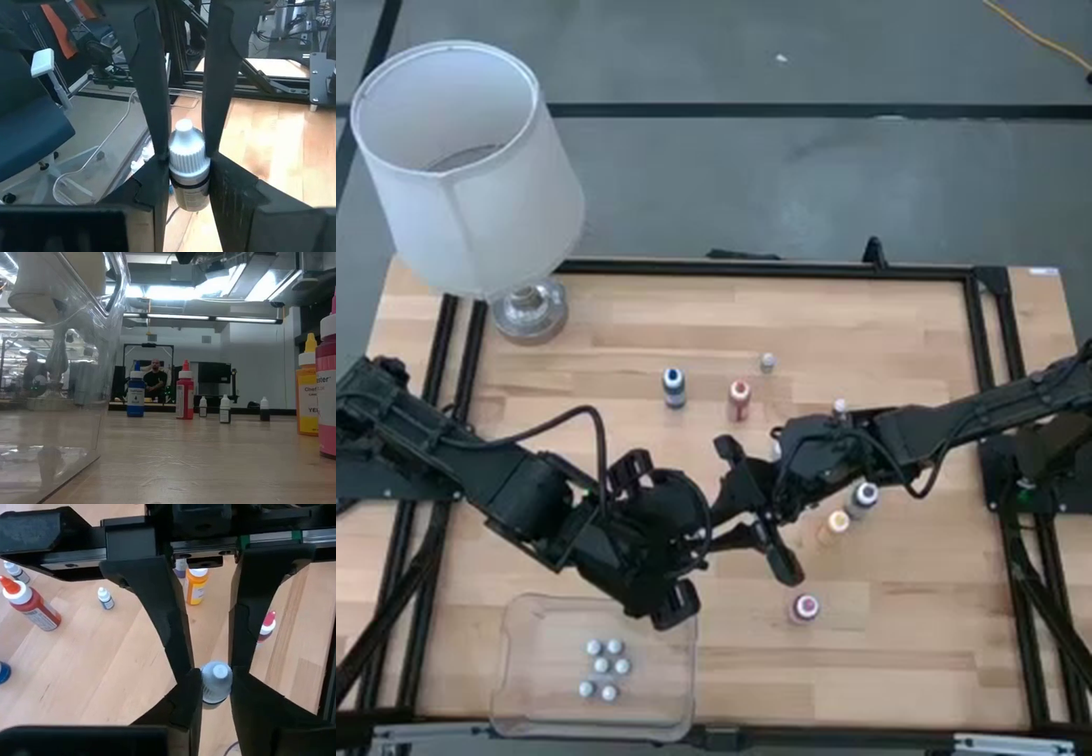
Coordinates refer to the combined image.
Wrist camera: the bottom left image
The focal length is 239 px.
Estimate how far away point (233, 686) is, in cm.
9.4
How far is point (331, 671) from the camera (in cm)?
39.7
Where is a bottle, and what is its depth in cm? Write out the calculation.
Pixel: (215, 683)
Edge pixels: (215, 661), (218, 702)
Apparent size = √((218 - 215)² + (702 - 661)²) = 41 px
Real size ≈ 1.9 cm
Distance = focal length × real size / apparent size = 239 × 1.9 / 41 = 11.1 cm
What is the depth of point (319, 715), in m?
0.375
